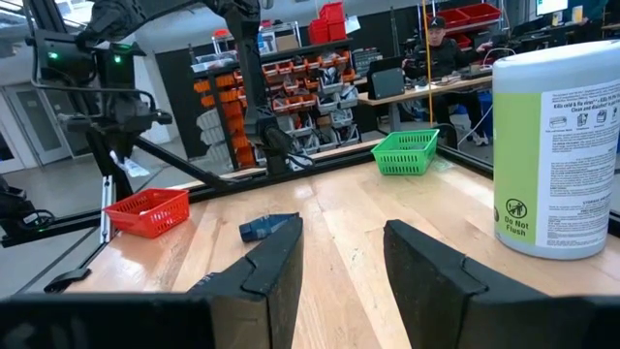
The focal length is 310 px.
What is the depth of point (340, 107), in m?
2.320
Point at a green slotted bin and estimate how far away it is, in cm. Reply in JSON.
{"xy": [403, 154], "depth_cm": 63.0}
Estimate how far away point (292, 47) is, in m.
2.315
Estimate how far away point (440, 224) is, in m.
0.447
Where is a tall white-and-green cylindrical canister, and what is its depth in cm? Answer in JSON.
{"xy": [556, 83], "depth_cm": 28.1}
